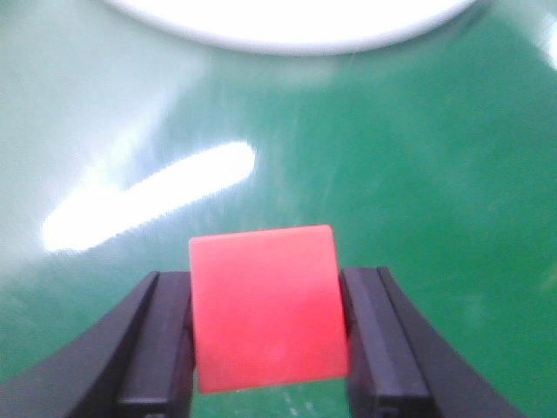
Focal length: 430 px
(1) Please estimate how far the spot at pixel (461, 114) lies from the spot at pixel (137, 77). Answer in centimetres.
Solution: about 30 cm
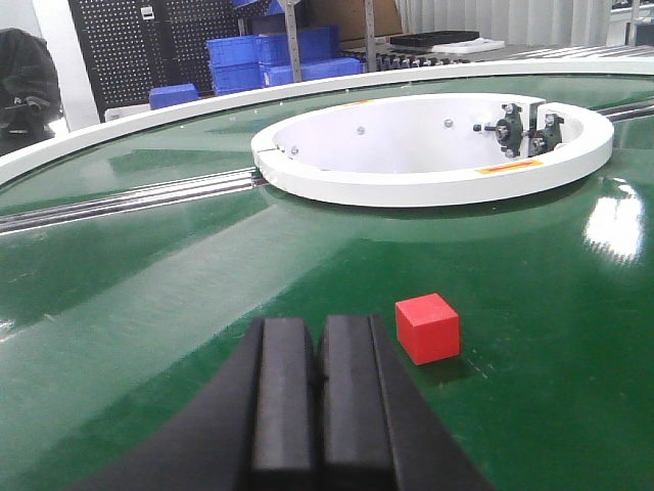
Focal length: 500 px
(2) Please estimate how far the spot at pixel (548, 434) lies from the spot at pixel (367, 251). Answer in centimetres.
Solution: about 28 cm
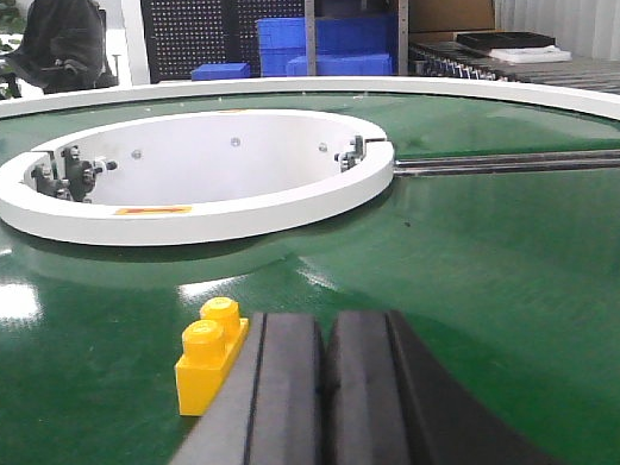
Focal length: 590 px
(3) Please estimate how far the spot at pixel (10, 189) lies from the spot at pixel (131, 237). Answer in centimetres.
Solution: about 21 cm
